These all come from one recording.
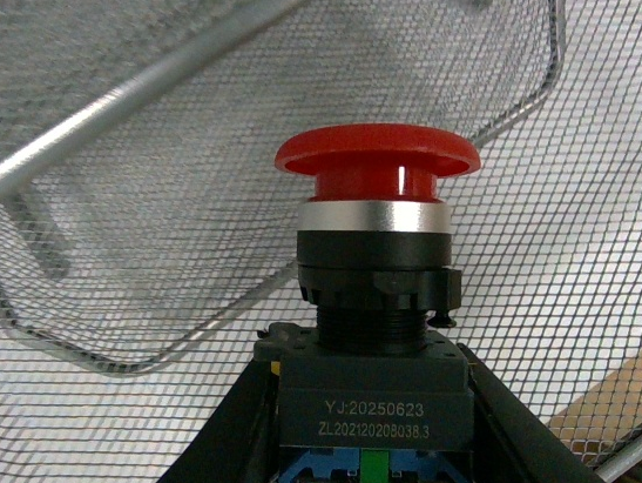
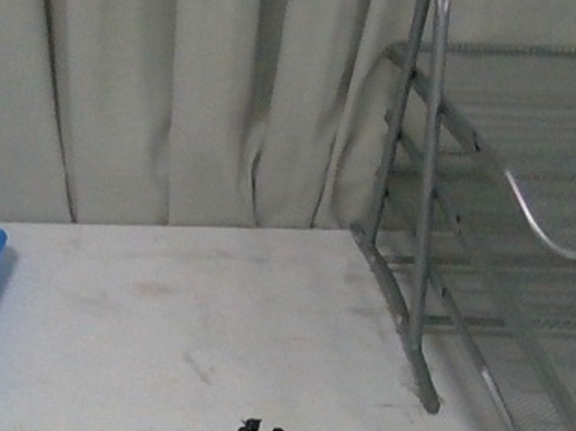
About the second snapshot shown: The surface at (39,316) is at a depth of 57.9 cm.
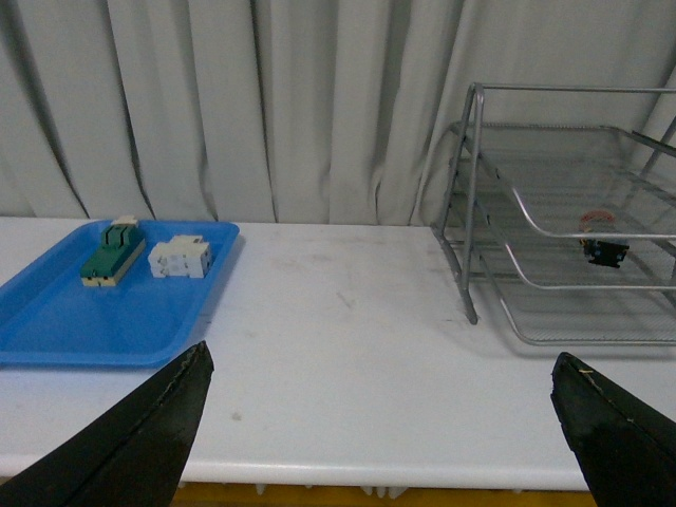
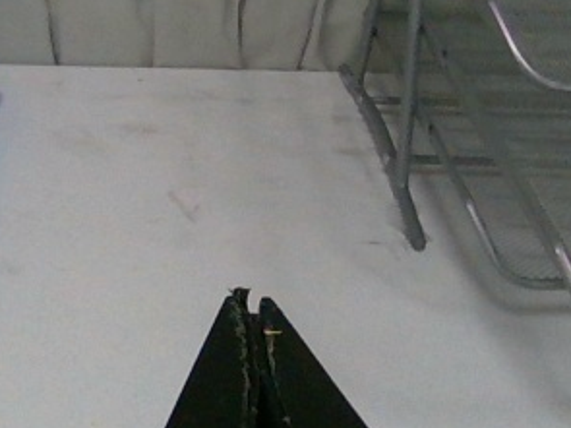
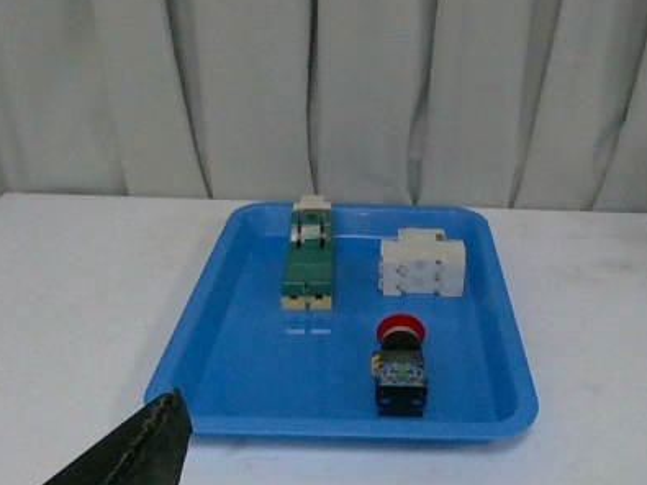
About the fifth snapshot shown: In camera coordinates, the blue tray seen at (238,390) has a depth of 48.8 cm.
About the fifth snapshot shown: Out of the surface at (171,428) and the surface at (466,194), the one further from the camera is the surface at (466,194).
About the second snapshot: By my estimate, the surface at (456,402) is 52.9 cm from the camera.
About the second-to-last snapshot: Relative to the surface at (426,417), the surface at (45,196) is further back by 12.3 cm.
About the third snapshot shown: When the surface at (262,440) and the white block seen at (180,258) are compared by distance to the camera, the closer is the surface at (262,440).
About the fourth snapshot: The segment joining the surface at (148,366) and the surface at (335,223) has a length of 18.8 cm.
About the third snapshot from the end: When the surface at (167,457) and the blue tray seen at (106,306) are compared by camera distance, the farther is the blue tray seen at (106,306).
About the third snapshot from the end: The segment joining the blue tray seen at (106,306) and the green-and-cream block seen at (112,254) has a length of 9.1 cm.
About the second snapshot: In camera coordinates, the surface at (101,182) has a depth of 70.5 cm.
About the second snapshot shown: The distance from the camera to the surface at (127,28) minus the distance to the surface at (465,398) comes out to 9.9 cm.
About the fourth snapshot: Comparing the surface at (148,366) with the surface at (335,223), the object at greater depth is the surface at (335,223).
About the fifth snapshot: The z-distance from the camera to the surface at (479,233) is 63.5 cm.
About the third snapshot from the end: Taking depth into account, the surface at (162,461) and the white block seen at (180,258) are 54.3 cm apart.
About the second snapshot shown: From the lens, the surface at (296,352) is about 56.9 cm away.
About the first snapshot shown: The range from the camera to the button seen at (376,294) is 7.7 cm.
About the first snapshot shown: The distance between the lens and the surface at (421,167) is 8.1 cm.
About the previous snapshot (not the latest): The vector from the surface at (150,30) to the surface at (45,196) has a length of 23.4 cm.
